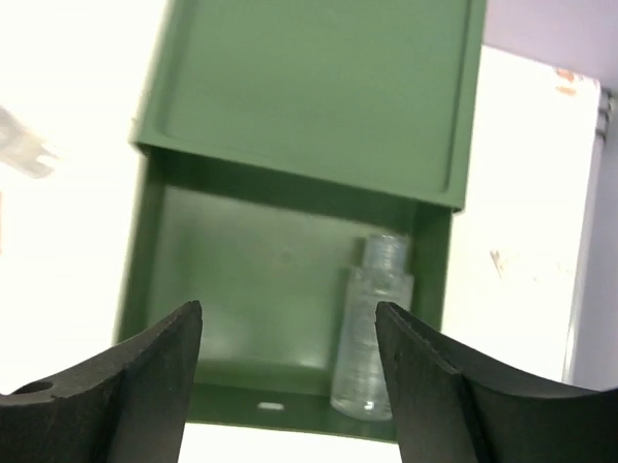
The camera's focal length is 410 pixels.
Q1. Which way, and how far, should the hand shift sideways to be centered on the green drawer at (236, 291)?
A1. From here, 3.6 cm left.

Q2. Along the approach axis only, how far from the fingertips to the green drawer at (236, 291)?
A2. Looks like 8.3 cm.

